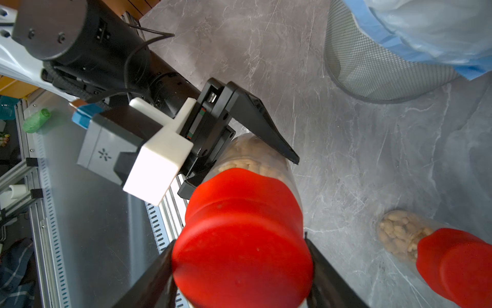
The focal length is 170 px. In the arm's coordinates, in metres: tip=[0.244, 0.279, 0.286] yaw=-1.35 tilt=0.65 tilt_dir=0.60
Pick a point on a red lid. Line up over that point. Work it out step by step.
Red lid: pixel (243, 262)
Going straight down, the gripper lands at: (241, 248)
Offset right in the picture ≈ 0.009 m
Offset up in the picture ≈ 0.006 m, after correcting for the viewing angle (in raw pixels, the point is below the landing spot)
Picture right, in the arm's axes = (cos(yaw), sin(yaw)) = (cos(-1.35), sin(-1.35)) = (0.219, -0.976)
Picture up, in the arm's axes = (-sin(yaw), cos(yaw)) = (0.976, 0.219)
Move = offset right · picture right + offset up · picture up = 0.009 · (0.219, -0.976) + 0.006 · (0.976, 0.219) = (0.008, -0.007) m
Target = tip + move = (0.244, 0.279) + (0.008, -0.007) = (0.252, 0.272) m
Distance to move = √(0.008² + (-0.007)²) = 0.011 m
Lined up to begin with (within 0.02 m)? 0.011 < 0.02, so yes
